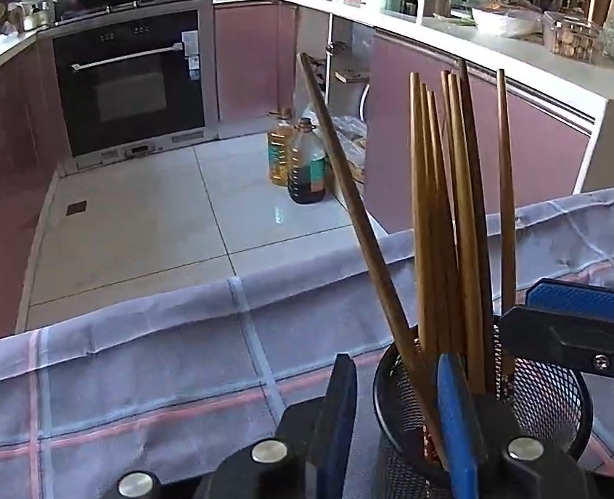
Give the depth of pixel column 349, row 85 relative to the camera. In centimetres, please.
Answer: ~160.6 cm
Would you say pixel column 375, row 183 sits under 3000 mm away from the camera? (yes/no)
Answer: yes
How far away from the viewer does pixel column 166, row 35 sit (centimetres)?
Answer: ~193.7 cm
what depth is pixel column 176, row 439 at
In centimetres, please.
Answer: ~24.1 cm
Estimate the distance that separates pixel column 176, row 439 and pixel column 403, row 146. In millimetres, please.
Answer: ~1131 mm
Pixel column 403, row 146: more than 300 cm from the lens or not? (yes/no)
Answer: no
